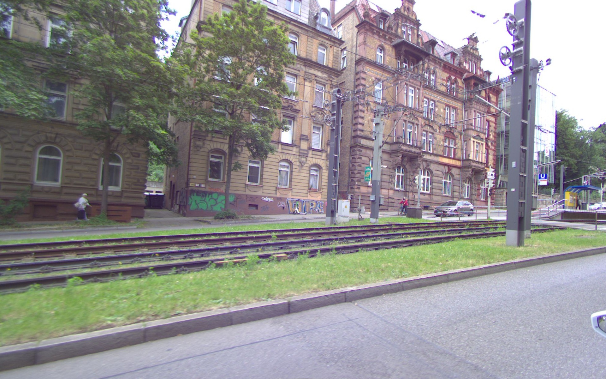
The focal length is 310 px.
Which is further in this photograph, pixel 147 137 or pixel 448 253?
pixel 147 137

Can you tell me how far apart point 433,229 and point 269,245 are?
780 cm

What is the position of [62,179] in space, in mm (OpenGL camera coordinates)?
(-14008, 664, -17954)

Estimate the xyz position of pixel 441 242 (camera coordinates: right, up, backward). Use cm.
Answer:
(393, -141, -897)

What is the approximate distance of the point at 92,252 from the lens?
763cm

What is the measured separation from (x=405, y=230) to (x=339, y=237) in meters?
3.32

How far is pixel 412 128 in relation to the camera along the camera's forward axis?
3287 cm

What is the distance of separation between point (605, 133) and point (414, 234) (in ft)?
305

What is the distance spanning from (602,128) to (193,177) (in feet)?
310

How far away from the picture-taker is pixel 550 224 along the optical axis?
669 inches

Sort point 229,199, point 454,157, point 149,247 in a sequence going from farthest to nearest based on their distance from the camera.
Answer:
point 454,157, point 229,199, point 149,247

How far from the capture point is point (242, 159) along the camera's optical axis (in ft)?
78.1

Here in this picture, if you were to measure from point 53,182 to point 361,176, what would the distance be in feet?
77.2

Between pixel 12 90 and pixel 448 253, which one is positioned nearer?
pixel 448 253

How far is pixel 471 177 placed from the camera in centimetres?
4049

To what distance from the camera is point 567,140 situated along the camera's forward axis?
5394 centimetres

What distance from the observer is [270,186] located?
25.0m

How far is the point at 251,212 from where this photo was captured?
24.1 meters

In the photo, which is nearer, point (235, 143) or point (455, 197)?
point (235, 143)

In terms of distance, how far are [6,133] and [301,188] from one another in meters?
18.8

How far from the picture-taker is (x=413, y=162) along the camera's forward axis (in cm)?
3336

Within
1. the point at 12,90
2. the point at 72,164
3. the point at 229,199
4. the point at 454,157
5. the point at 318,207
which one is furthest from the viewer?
the point at 454,157

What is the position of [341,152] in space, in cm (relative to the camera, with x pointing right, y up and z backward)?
(373, 386, -3152)
